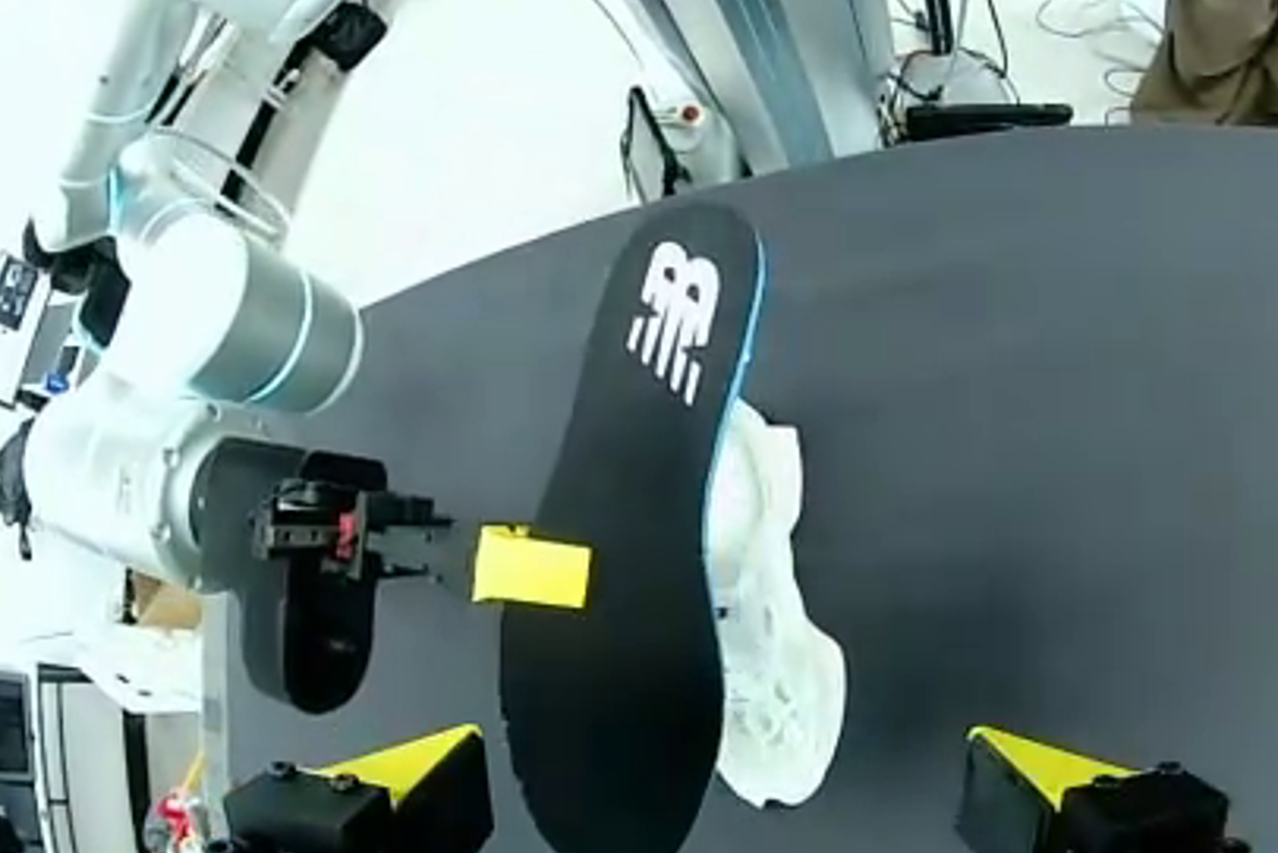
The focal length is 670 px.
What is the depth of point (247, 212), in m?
2.505
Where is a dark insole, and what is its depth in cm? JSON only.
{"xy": [627, 564], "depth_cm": 23.2}
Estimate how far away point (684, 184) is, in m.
1.160
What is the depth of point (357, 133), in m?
2.335
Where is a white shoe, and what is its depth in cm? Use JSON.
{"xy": [775, 634], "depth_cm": 39.8}
